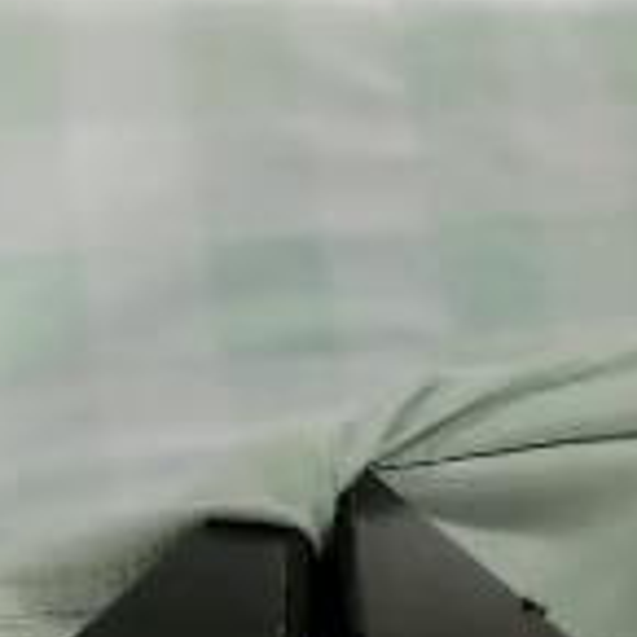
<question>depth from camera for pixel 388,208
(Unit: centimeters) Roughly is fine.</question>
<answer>34cm</answer>
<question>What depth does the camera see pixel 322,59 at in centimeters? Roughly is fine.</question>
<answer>34cm</answer>
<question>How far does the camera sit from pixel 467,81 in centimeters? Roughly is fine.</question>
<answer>35cm</answer>
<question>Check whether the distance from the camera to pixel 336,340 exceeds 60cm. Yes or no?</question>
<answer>No</answer>
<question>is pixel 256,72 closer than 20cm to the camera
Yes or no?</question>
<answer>No</answer>
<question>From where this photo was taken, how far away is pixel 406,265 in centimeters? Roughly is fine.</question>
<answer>33cm</answer>
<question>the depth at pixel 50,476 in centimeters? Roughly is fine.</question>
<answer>29cm</answer>
